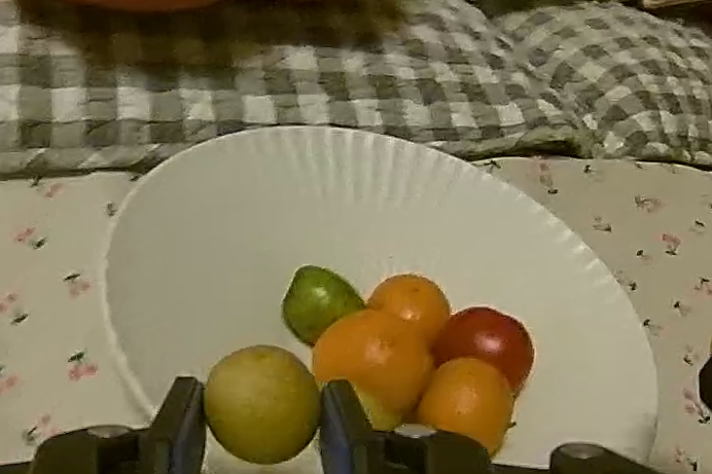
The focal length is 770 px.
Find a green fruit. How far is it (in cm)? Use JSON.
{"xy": [259, 391], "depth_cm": 14.6}
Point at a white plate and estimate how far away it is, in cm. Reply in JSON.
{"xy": [208, 243], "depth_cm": 29.8}
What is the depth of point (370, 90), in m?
0.407
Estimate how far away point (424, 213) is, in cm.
34.2
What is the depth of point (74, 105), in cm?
34.4
